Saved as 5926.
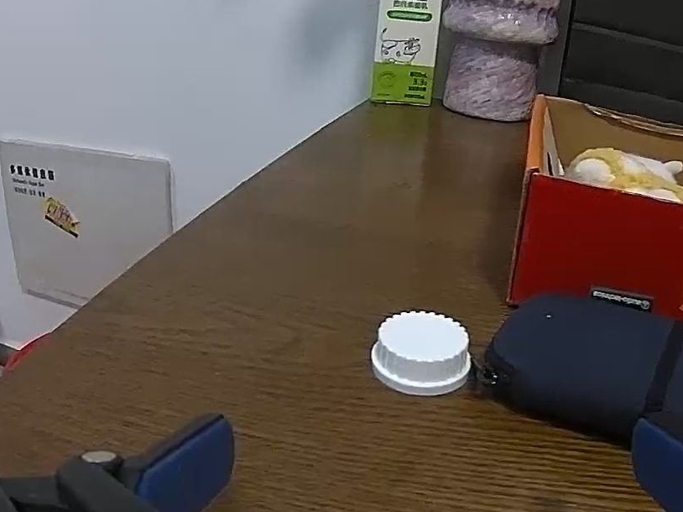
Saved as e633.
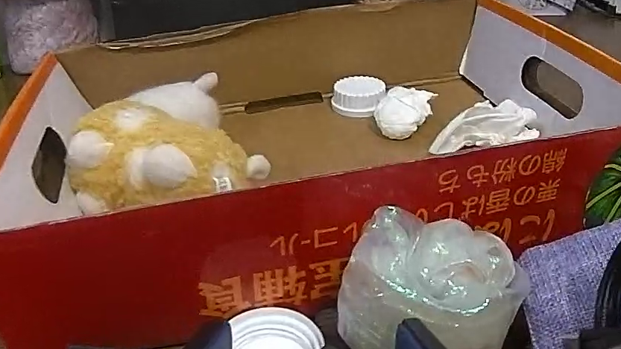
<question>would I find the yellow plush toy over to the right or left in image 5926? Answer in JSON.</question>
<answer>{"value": "right"}</answer>
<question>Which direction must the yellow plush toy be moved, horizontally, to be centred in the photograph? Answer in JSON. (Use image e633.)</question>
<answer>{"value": "right"}</answer>
